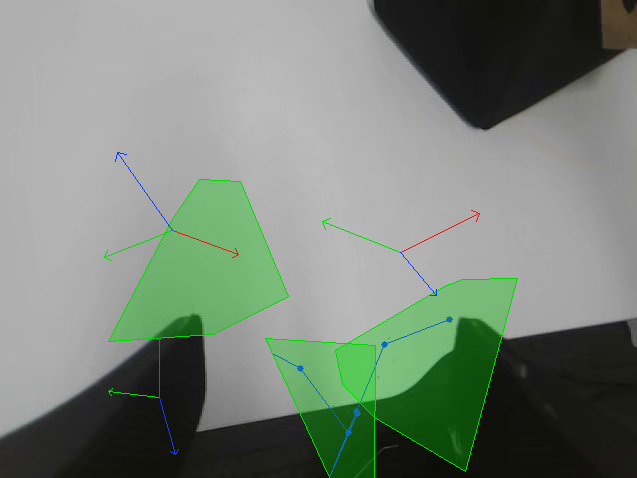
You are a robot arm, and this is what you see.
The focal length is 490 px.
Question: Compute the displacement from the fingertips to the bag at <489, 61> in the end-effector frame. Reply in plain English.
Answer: Approximately 11.7 centimetres to the right, 5.4 centimetres up and 26.7 centimetres forward.

